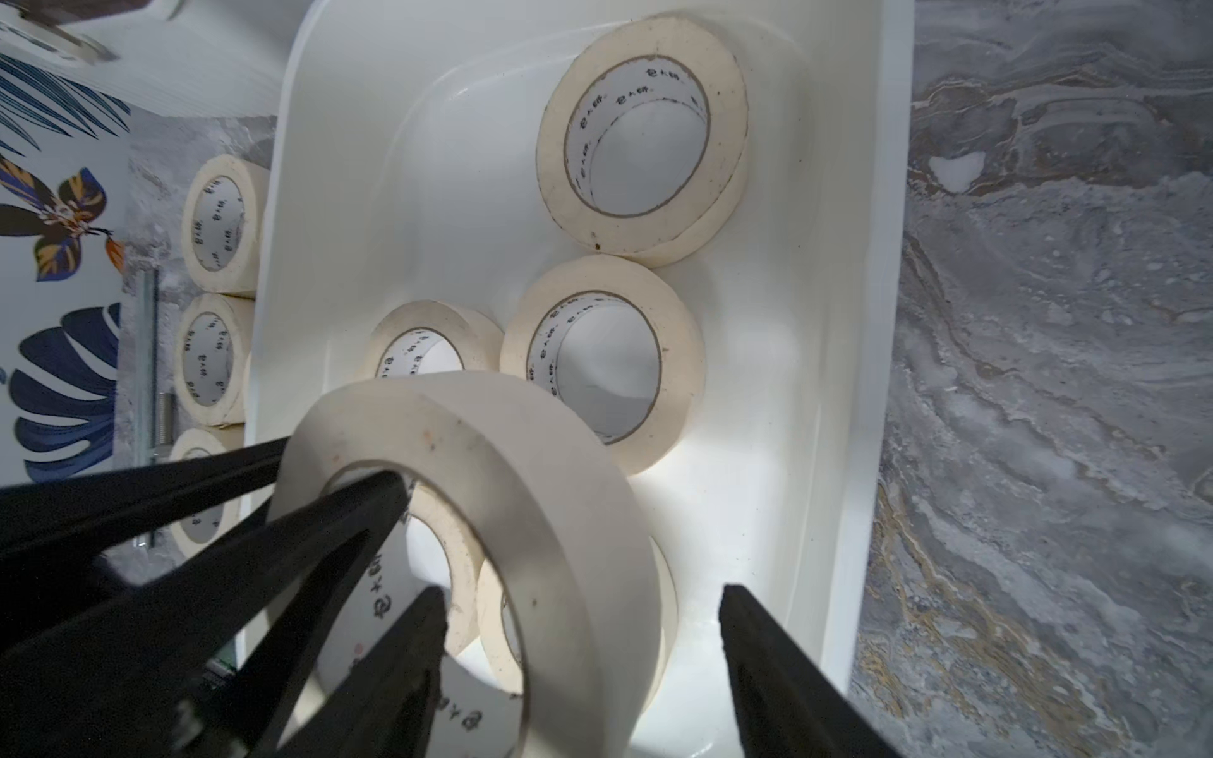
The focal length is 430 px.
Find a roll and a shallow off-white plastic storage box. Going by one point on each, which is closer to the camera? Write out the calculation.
Roll: at (659, 59), depth ≈ 22.6 cm
Shallow off-white plastic storage box: at (406, 206), depth ≈ 33.3 cm
Compare the depths: 22.6 < 33.3
Answer: roll
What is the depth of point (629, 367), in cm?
26.4
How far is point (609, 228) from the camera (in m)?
0.233
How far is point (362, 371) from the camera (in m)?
0.308
